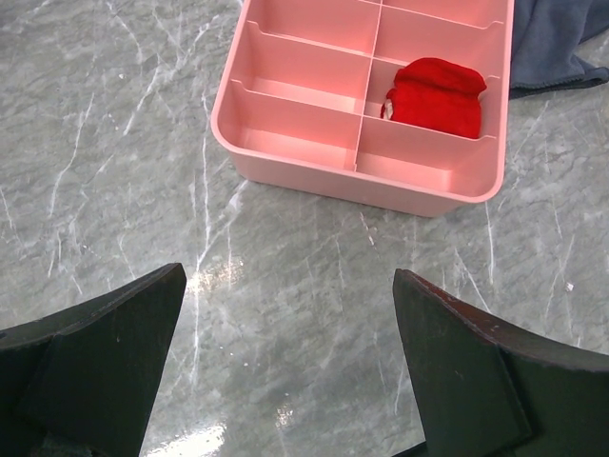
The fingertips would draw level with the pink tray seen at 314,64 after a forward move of 265 mm.
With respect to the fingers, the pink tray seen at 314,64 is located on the right.
